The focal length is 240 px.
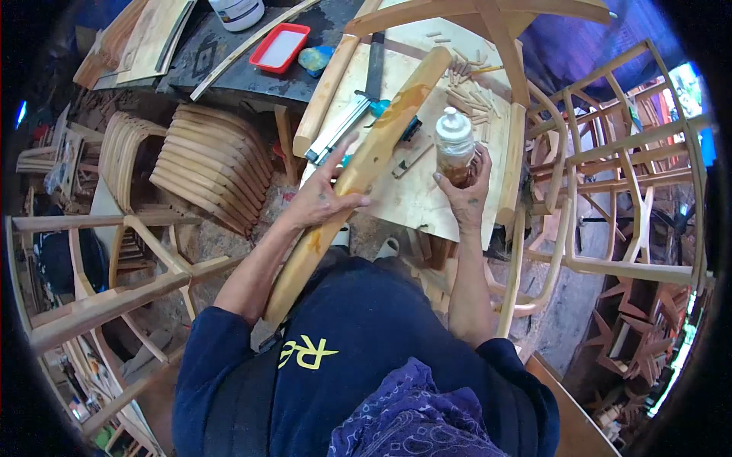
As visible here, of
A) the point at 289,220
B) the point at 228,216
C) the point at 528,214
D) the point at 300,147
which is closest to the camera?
the point at 289,220

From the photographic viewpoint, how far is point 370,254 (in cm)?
134.1

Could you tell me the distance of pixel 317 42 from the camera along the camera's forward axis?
52.9cm

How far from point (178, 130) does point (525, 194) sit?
1.61 meters

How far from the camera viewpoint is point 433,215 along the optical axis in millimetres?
532

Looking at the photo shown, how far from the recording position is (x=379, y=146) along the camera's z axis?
0.39 metres

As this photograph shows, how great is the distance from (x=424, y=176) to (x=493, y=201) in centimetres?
20.3

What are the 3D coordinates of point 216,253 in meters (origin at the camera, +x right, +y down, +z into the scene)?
(-0.948, 0.219, 1.298)

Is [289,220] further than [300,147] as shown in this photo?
No

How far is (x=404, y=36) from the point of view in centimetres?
51.8

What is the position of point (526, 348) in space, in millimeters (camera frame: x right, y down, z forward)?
(1360, 1074, 1365)

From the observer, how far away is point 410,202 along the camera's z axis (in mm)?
529

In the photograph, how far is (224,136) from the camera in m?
0.84

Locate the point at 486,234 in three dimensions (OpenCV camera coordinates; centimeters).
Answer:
(32.2, 3.9, 55.2)

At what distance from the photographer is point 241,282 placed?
13.00 inches

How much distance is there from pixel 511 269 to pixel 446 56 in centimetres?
73.6

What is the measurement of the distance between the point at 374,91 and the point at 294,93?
0.675 feet

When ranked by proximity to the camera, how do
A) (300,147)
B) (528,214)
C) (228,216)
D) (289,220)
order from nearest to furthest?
(289,220) → (300,147) → (528,214) → (228,216)

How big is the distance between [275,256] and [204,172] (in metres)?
0.76

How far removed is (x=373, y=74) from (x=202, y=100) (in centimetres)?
83.2

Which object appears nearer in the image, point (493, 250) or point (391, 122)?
point (391, 122)

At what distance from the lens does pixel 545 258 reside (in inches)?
34.83
